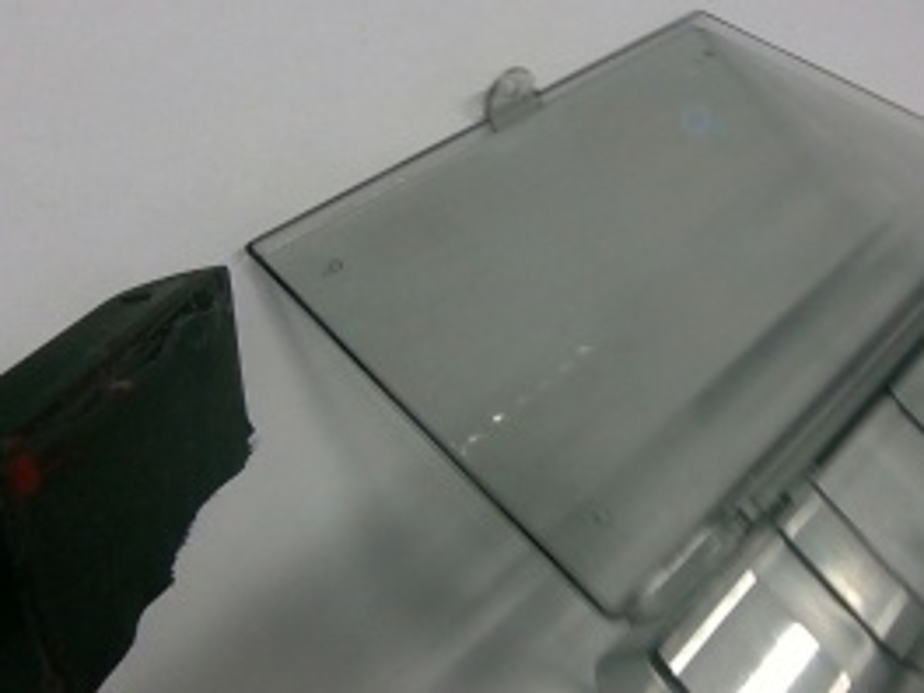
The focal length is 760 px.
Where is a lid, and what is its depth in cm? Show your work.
Location: (614, 285)
Edges: (519, 96), (831, 407)
Size in the image = √((831 - 519)² + (407 - 96)²) = 441 px
True size ≈ 13.2 cm
Distance = focal length × true size / size in the image = 760 × 13.2 / 441 = 22.7 cm
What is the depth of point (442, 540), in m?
0.171
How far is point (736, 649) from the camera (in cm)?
17.4
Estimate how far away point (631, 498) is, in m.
0.186
